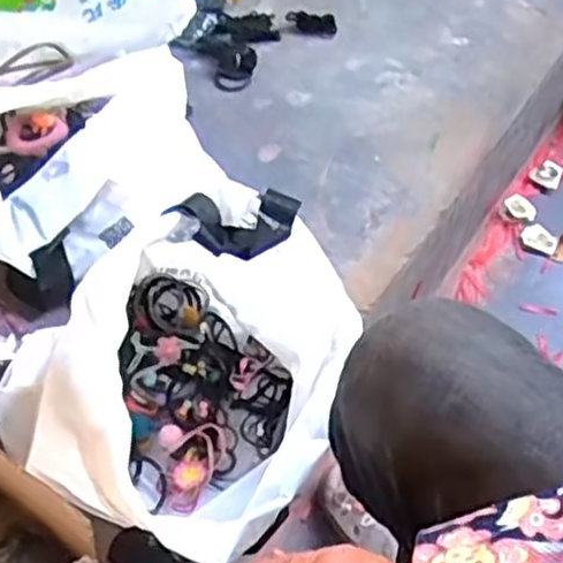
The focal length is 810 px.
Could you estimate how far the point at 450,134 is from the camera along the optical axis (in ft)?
3.271

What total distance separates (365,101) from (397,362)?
2.130ft

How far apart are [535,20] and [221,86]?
49.0 cm

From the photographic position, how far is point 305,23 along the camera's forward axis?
1.121m

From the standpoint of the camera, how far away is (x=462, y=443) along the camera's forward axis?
1.418 ft

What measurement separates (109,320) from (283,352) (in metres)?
0.201

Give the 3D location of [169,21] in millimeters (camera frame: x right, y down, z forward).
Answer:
(-124, -293, 931)

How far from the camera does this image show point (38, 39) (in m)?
0.973

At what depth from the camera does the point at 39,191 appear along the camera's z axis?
2.610ft

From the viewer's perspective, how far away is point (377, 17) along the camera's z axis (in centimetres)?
117.4

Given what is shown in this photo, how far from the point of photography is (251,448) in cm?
73.6

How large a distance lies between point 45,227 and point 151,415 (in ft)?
0.692

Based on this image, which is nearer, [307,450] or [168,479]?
[307,450]

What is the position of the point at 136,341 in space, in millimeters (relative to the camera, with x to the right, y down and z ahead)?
(-129, 54, 756)

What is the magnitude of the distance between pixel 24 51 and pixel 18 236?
260 mm

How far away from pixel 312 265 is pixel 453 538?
345 mm

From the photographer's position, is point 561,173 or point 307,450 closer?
point 307,450

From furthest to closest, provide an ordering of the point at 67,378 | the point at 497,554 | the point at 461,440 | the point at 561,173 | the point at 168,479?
the point at 561,173 > the point at 168,479 > the point at 67,378 > the point at 461,440 > the point at 497,554

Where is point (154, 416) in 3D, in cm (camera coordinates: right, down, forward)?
(-11.0, 11.9, 73.8)

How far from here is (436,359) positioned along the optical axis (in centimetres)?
45.2

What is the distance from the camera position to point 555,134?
1.271 m

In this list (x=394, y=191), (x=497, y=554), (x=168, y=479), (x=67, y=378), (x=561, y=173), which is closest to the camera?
(x=497, y=554)

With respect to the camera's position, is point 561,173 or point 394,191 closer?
point 394,191
